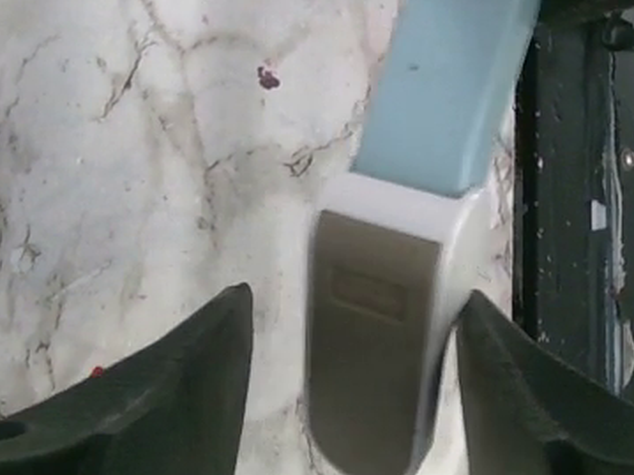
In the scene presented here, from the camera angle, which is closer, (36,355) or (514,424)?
(514,424)

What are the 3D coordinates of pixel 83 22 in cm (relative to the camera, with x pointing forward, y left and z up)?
(22.2, 7.3, 6.8)

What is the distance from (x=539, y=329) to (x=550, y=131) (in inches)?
4.09

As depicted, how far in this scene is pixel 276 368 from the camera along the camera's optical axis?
0.252 metres

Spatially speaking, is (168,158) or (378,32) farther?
(378,32)

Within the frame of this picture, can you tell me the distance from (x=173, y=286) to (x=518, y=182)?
7.35 inches

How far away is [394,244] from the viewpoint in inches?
4.61

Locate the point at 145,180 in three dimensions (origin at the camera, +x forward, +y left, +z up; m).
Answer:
(0.230, 0.055, 0.018)

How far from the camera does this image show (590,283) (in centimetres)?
36.3

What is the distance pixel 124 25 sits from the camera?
23.0 centimetres

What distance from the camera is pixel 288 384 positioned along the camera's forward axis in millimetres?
255

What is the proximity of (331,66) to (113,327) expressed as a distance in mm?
130

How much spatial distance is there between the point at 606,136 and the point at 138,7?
269 mm

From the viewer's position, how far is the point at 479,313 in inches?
4.87

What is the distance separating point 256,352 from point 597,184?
228mm

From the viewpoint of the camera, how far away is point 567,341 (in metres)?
0.349

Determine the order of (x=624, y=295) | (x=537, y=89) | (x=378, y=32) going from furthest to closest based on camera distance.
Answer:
(x=624, y=295) → (x=537, y=89) → (x=378, y=32)

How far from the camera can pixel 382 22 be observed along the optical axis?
293 mm

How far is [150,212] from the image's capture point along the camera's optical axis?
0.231 m

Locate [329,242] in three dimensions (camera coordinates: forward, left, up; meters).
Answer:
(0.123, -0.002, -0.001)

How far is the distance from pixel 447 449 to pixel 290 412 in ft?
0.271

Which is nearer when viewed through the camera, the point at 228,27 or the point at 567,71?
the point at 228,27

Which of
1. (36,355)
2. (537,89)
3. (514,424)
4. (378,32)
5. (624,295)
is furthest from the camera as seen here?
(624,295)
